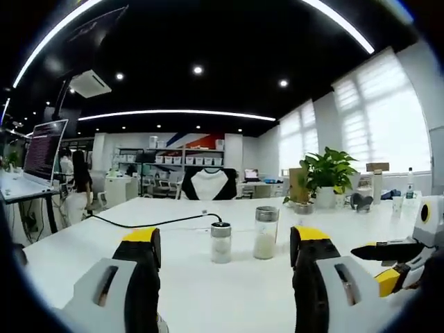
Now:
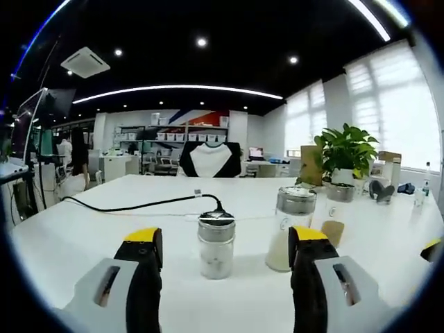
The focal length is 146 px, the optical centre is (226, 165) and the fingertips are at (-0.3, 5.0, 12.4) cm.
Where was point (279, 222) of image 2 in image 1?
[258, 228]
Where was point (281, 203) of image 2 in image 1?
[259, 216]
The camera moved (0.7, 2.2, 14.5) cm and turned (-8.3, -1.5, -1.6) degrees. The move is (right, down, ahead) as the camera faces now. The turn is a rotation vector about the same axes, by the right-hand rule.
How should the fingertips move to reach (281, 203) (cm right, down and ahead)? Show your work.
In image 1: (259, 216)
Lens distortion: too large to triangulate
Depth ≈ 16.6 cm
Right of the camera ≈ 6.7 cm
Down from the camera ≈ 4.7 cm
From the fingertips = (right, down, depth) - fingertips = (6.7, 4.7, 16.6) - (-0.3, 5.0, 12.4) = (7.0, -0.3, 4.2) cm
Is that point where the fingertips would close? no
